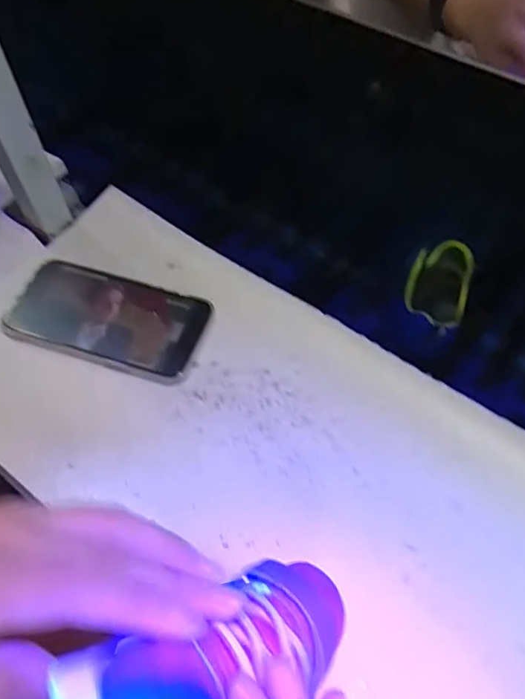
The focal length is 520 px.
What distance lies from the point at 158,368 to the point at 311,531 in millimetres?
168

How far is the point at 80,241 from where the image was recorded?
478 millimetres

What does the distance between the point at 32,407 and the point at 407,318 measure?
0.324 meters

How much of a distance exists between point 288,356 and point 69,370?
0.176 metres

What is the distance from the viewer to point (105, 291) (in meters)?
0.448

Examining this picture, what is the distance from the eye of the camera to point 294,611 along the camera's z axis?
0.751 feet

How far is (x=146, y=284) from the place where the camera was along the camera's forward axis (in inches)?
17.93

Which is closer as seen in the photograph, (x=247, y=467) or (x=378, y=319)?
(x=247, y=467)

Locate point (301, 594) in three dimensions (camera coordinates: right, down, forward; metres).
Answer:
(0.018, 0.114, 0.241)

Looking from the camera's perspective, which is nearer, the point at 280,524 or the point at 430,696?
the point at 430,696

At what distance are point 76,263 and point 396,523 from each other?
13.47 inches

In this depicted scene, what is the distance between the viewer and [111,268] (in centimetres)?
46.3

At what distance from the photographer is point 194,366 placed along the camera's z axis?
0.415 m

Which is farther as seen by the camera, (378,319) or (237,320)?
(378,319)

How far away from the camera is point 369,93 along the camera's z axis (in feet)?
2.363

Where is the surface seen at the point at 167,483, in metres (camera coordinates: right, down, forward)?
(-0.067, 0.094, 0.366)

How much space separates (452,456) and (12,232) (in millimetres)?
437

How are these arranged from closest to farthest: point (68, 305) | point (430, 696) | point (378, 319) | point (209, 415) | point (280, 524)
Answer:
point (430, 696) < point (280, 524) < point (209, 415) < point (68, 305) < point (378, 319)

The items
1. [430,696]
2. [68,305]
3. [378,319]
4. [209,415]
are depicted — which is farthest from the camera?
[378,319]

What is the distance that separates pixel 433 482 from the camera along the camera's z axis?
0.364m

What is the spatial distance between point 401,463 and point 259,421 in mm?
107

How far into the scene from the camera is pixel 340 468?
14.67 inches

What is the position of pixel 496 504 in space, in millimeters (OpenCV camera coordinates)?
(159, 105, 353)
